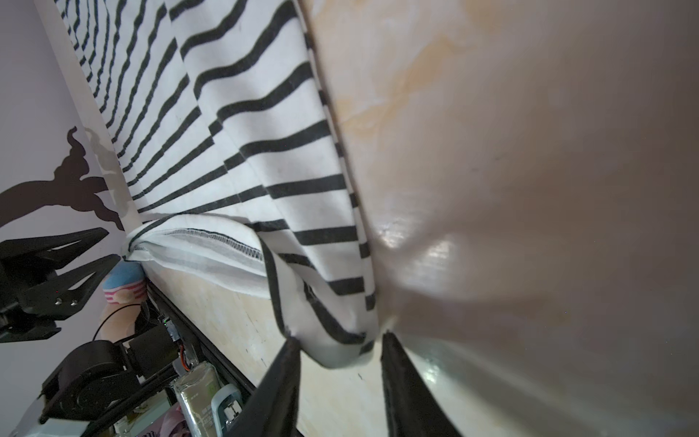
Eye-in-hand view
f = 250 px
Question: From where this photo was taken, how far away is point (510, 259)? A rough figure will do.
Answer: 6 cm.

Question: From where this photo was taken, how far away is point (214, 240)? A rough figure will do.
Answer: 17 cm.

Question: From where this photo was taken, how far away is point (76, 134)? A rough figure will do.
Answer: 54 cm.

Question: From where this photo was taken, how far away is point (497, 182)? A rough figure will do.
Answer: 6 cm.

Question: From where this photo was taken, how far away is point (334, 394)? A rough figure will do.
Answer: 15 cm.

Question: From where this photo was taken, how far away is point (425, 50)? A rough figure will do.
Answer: 6 cm.

